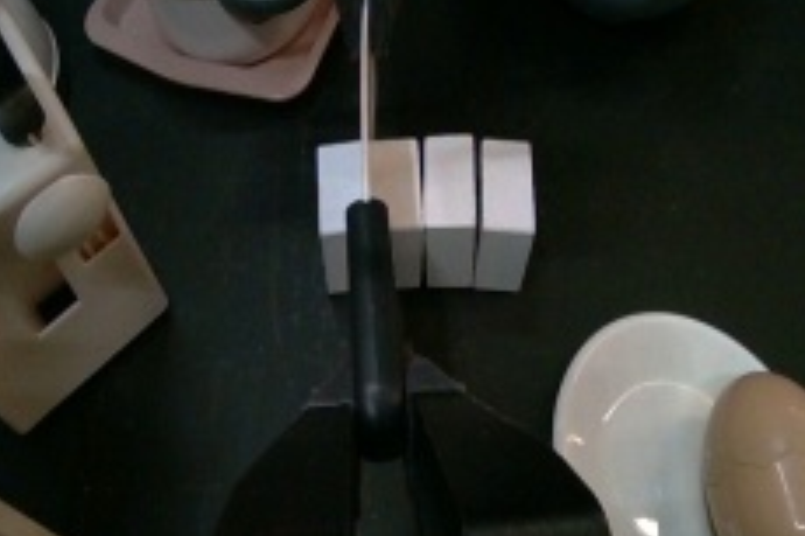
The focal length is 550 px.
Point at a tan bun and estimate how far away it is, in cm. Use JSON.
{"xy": [757, 460], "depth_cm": 15.9}
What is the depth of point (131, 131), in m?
0.262
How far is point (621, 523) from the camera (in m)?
0.180
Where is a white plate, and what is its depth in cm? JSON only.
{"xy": [635, 460], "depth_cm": 18.8}
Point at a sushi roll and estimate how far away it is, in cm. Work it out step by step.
Position in the image: (453, 208)
Endpoints: (425, 210), (474, 210)
Span in pixels = 474 - 425 = 49 px
Physical span ≈ 1.8 cm
Distance = focal length · physical span / span in pixels = 550 · 1.8 / 49 = 20.2 cm
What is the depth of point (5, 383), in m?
0.184
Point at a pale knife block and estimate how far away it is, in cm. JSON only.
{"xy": [5, 250], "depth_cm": 14.8}
